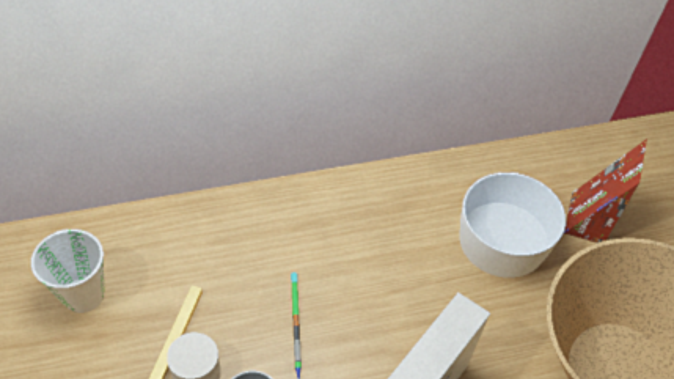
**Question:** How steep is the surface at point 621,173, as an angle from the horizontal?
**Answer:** 68°.

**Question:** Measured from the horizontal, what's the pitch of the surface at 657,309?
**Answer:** 64°.

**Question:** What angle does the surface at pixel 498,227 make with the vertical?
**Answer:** 90°.

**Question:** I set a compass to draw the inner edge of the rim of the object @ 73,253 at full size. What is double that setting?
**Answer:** 2.6 inches.

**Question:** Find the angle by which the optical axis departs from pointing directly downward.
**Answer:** 39°.

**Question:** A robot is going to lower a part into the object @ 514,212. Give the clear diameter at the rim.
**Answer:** 4.4 inches.

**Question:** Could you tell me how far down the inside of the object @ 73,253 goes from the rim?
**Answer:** 2.8 inches.

